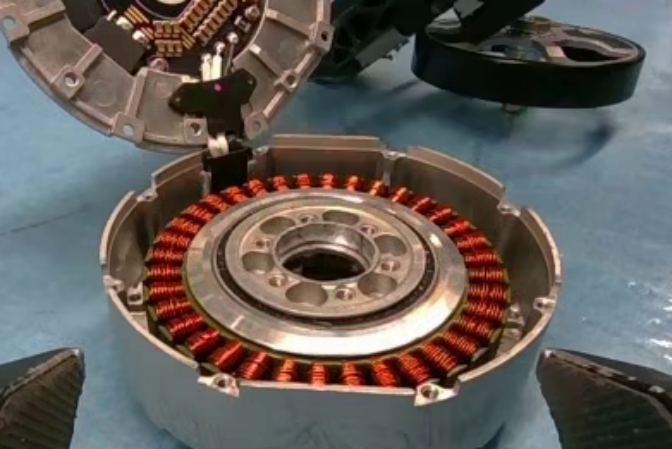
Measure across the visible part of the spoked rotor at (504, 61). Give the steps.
Actual size ≈ 8.2 cm
Opposite edges: (413, 61), (643, 61)
Size in pixels = 643 - 413 = 230 px
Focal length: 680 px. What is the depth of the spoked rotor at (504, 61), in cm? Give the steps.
Depth = focal length × actual size / size in pixels = 680 × 8.2 / 230 = 24.2 cm
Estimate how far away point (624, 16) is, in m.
0.352
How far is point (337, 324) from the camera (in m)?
0.128
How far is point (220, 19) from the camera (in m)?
0.176
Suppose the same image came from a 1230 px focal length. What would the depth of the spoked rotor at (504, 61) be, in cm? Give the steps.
Depth = focal length × actual size / size in pixels = 1230 × 8.2 / 230 = 43.9 cm
